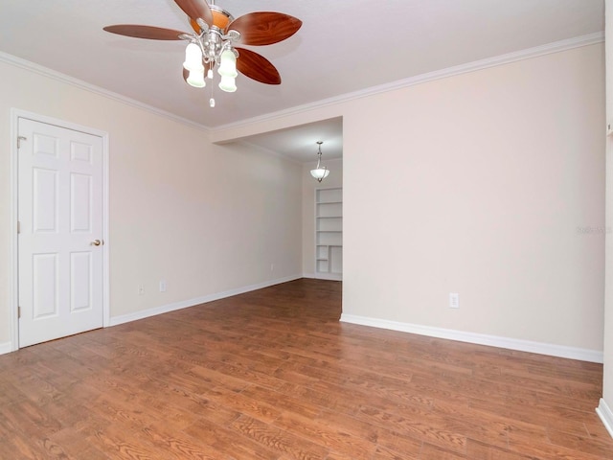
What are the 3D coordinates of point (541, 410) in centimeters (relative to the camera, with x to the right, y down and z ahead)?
(137, 105, 167)

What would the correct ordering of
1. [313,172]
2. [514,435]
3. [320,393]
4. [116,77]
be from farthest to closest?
[313,172] → [116,77] → [320,393] → [514,435]

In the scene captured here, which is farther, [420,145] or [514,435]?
[420,145]

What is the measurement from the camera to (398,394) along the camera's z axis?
1.84m

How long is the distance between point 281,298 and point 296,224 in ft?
7.40

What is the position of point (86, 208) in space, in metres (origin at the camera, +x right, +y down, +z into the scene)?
(-2.32, -0.23, 3.01)

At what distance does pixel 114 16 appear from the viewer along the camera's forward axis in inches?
80.4

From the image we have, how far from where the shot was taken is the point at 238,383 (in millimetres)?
1973

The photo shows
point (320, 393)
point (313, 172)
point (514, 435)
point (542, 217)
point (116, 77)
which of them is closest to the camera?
point (514, 435)

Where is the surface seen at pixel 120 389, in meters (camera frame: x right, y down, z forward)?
(-1.24, 1.06, 1.91)

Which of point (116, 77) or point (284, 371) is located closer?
point (284, 371)

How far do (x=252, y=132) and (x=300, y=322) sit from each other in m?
2.60

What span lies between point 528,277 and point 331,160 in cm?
444

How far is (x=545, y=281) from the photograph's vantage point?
2.40m

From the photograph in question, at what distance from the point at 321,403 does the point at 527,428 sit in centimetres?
110

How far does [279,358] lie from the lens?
7.72ft

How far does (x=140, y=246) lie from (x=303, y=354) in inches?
95.7

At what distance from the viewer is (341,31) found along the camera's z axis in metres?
2.18

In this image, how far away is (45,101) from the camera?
108 inches

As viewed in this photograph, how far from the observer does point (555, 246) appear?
2379mm

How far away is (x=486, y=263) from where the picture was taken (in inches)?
103

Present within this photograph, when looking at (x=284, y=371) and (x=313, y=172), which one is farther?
(x=313, y=172)

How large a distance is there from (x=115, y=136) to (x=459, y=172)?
12.2 feet
